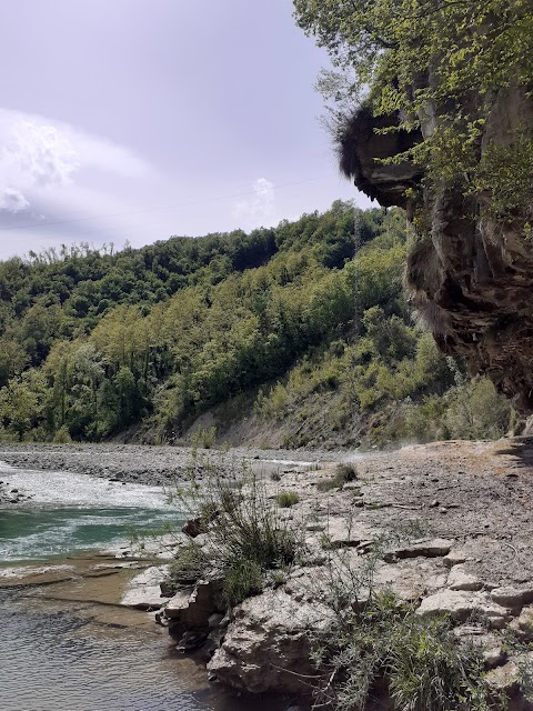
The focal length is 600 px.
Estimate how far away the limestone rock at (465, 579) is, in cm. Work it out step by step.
Endpoints: (446, 583), (483, 583)
Actual span ≈ 30.0 cm
Span in pixels = 483 - 446 = 37 px
Distance = focal length * actual span / span in pixels = 600 * 30.0 / 37 = 486.5 cm
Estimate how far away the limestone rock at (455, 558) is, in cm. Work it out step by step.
Endpoints: (442, 562), (465, 554)
Actual span ≈ 22.2 cm
Span in pixels = sqrt((465 - 442)^2 + (562 - 554)^2) = 24 px
Distance = focal length * actual span / span in pixels = 600 * 22.2 / 24 = 555.0 cm
